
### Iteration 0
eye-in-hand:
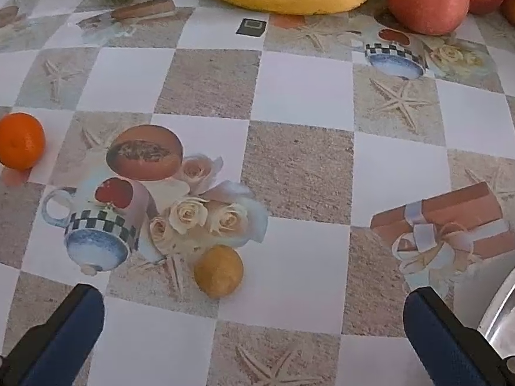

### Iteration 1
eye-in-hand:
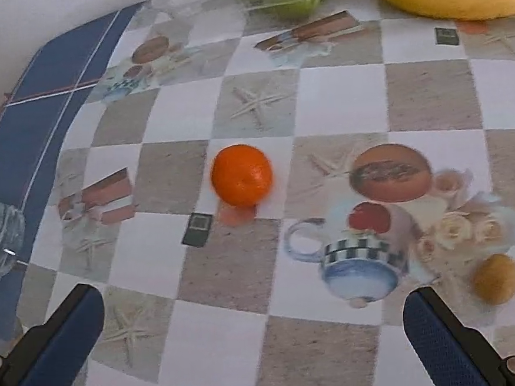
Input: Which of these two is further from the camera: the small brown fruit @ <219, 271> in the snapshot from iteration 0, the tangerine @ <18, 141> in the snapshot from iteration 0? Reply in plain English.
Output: The tangerine sits farther back.
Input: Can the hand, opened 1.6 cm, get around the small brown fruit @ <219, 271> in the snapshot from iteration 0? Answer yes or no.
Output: No
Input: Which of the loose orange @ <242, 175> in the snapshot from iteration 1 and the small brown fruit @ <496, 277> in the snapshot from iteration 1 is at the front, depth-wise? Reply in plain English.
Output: The small brown fruit is nearer.
